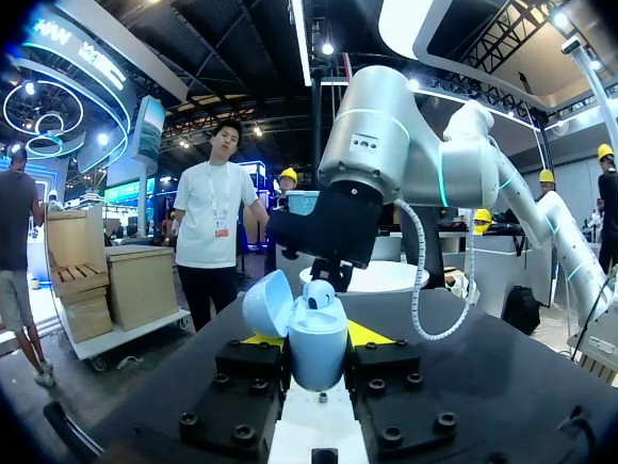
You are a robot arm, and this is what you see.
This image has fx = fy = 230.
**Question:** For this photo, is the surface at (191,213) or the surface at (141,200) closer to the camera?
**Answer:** the surface at (191,213)

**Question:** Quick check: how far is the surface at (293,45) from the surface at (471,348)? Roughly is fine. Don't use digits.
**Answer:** four hundred fifty-one centimetres

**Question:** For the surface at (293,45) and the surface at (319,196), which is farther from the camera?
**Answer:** the surface at (293,45)

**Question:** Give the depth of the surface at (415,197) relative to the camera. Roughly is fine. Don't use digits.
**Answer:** twenty-six centimetres

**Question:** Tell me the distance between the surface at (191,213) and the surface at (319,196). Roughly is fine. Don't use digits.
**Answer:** one hundred nine centimetres

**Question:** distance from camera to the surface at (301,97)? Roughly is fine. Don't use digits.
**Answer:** four hundred eighty-six centimetres

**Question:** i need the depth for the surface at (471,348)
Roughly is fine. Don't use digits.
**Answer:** twenty-eight centimetres

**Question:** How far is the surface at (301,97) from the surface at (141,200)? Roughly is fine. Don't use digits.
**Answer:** four hundred twenty-seven centimetres

